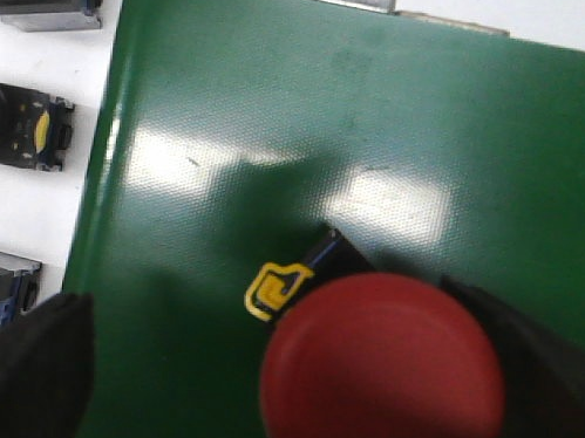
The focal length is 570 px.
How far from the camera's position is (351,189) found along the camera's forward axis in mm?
164

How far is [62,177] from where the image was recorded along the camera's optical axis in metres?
0.234

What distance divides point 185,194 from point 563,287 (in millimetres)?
109

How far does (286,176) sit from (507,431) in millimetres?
89

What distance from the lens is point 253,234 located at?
0.540ft

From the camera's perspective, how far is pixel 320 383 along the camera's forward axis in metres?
0.092

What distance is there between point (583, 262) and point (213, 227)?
10.3 centimetres

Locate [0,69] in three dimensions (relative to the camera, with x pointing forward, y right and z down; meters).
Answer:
(0.231, -0.120, -0.062)

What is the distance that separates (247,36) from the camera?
0.531 ft

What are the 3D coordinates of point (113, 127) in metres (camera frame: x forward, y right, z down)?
(0.165, -0.052, -0.027)

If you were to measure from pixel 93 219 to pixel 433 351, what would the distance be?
0.362 feet

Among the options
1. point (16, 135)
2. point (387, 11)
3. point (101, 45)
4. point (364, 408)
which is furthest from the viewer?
point (101, 45)

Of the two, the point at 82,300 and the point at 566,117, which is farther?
the point at 566,117

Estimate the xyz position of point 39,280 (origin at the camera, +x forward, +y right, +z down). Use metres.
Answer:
(0.237, -0.105, 0.026)

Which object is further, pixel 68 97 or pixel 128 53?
pixel 68 97

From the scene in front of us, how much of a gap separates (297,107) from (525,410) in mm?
100

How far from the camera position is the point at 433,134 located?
163 millimetres

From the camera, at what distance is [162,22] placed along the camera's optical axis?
162 millimetres

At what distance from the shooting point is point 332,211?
0.164m

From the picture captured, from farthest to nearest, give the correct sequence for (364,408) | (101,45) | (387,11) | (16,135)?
(101,45) > (16,135) > (387,11) > (364,408)

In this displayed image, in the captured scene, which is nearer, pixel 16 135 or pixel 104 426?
pixel 104 426

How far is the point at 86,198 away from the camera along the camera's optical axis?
166 mm
